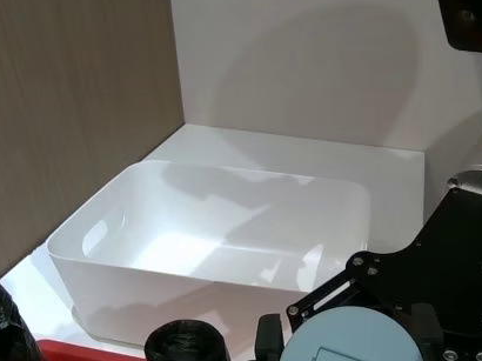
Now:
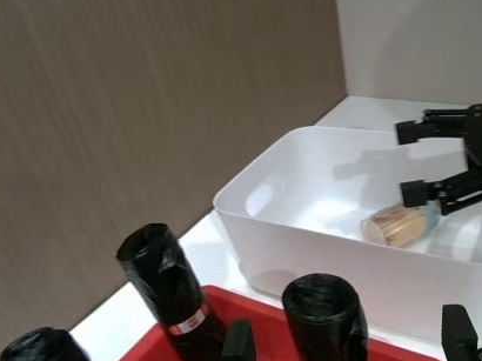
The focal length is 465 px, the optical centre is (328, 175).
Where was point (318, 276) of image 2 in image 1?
[181, 323]
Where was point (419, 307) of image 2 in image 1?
hidden
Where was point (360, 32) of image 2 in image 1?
[198, 61]
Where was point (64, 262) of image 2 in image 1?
out of view
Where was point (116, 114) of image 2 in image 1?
out of view
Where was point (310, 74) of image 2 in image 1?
[146, 101]
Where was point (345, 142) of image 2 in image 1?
[189, 176]
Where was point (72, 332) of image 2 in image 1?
out of view
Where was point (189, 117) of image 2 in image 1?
[6, 146]
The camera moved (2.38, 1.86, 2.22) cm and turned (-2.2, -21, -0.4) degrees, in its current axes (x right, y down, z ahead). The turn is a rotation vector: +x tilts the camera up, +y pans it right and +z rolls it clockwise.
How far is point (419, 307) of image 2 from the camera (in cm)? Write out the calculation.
Match in image 1: hidden, so can't triangulate
Depth by eye: about 39.5 cm
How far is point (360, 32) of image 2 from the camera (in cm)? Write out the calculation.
Match in image 1: (198, 61)
Lens distortion: small
Without the rotation = (198, 61) rotated by (2.2, 21, 0.4) degrees = (372, 45)
Parallax in y = 45 - 32 = 13 px
Pixels from centre = 45 - 175 = -130 px
Depth = (focal length * move down - pixels from centre * move ahead) / parallax = (465 * 1.86 - (-130) * 2.22) / 13 = (864.9 - (-288.6)) / 13 = 1153.5 / 13 = 88.7 cm
